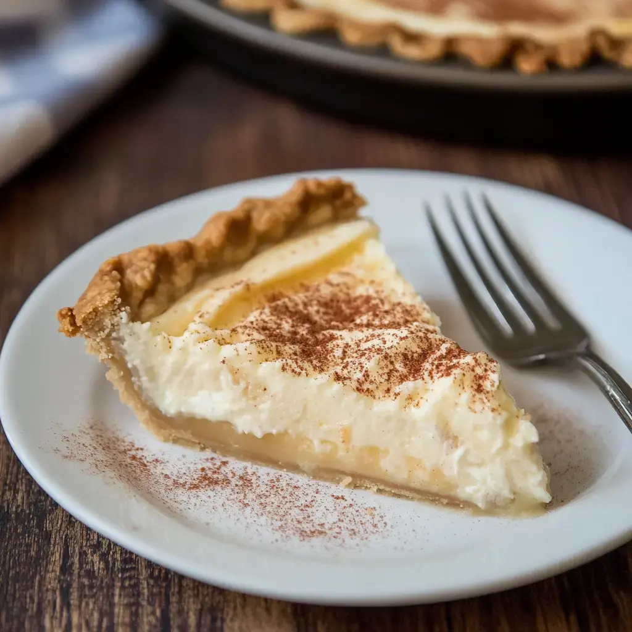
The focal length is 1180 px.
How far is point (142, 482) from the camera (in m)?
0.257
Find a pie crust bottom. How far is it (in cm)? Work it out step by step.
Position in the image: (286, 452)
Edge pixels: (106, 376), (542, 511)
Apparent span = √((542 − 106)² + (511 − 376)²) = 456 px
Actual span ≈ 10.5 cm
Distance = focal length × actual span / apparent span = 1180 × 10.5 / 456 = 27.2 cm
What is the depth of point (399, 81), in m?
0.358
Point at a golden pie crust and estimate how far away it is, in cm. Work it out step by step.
Position in the image: (202, 257)
Edge pixels: (60, 324), (350, 186)
Apparent span = √((350 − 60)² + (324 − 186)²) = 321 px
Actual span ≈ 7.9 cm
Distance = focal length × actual span / apparent span = 1180 × 7.9 / 321 = 29.0 cm
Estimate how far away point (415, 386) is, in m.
0.258
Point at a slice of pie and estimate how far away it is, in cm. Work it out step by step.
Position in the image: (308, 357)
Edge pixels: (103, 266), (547, 474)
Apparent span = √((547 − 103)² + (474 − 266)²) = 490 px
Actual span ≈ 11.3 cm
Distance = focal length × actual span / apparent span = 1180 × 11.3 / 490 = 27.2 cm
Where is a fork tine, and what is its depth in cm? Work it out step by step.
Position in the image: (465, 288)
Edge pixels: (424, 205), (492, 345)
Apparent span = √((492 − 424)² + (345 − 205)²) = 156 px
Actual span ≈ 4.0 cm
Distance = focal length × actual span / apparent span = 1180 × 4.0 / 156 = 30.3 cm
